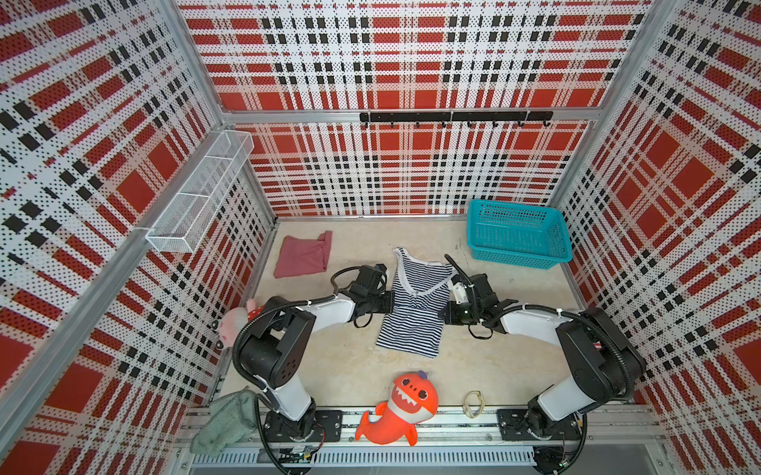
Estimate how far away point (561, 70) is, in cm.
83.1
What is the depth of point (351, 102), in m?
0.899
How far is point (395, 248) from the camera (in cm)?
111.7
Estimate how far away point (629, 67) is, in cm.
80.0
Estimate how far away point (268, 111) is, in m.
0.901
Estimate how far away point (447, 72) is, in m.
0.834
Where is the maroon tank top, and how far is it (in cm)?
(296, 256), 109.0 cm
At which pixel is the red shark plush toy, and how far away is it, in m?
(417, 391), 0.722 m
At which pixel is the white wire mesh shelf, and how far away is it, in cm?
(178, 228), 69.3 cm
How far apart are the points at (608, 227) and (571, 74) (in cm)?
47.3
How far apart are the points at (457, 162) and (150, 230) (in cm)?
93.4
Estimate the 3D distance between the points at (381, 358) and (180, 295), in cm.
56.8
